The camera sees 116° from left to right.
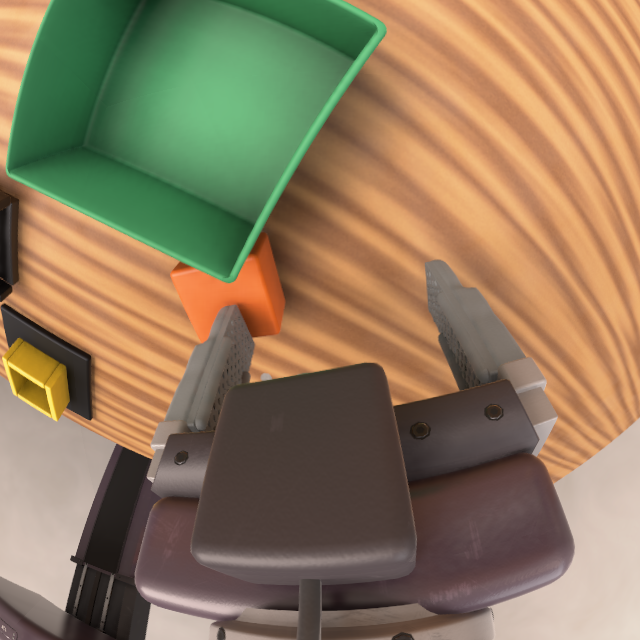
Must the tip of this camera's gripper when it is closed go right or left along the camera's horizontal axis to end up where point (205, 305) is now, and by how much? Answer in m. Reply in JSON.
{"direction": "left", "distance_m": 0.068}

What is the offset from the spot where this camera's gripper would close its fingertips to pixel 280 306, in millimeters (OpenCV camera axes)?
(-30, -1, 24)

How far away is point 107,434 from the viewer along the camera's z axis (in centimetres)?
31.4

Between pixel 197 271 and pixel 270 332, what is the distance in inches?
2.03

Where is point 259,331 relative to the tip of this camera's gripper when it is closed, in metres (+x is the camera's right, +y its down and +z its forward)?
(-0.040, 0.013, 0.013)

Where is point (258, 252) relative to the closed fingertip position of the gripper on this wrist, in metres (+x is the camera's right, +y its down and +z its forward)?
(-0.037, -0.026, -0.008)

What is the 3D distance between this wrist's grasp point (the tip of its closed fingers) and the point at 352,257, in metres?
0.041

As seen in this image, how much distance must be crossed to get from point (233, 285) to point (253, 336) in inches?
1.32

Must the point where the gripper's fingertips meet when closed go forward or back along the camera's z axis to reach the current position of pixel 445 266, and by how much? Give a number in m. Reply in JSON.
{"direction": "back", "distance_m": 0.023}

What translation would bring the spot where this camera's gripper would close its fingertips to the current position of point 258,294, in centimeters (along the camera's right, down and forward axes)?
(-3.8, -0.6, -0.1)

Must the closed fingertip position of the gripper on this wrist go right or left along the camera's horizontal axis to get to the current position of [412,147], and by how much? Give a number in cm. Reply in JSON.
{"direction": "right", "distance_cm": 4.2}

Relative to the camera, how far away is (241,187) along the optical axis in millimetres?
155

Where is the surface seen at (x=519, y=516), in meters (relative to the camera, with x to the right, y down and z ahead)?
(0.036, 0.036, 0.041)

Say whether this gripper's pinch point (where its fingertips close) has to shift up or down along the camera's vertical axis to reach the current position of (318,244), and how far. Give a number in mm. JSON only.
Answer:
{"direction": "up", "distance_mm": 36}

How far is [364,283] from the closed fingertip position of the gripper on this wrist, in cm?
4.3

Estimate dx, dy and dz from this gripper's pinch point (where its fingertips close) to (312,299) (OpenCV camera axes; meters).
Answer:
(-0.012, -0.006, 0.042)

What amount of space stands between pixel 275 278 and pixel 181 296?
0.177 feet

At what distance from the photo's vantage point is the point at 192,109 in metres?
0.128

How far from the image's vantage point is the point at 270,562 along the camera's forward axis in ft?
0.102

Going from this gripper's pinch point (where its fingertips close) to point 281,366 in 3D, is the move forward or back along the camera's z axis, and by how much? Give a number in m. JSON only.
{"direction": "forward", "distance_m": 0.077}
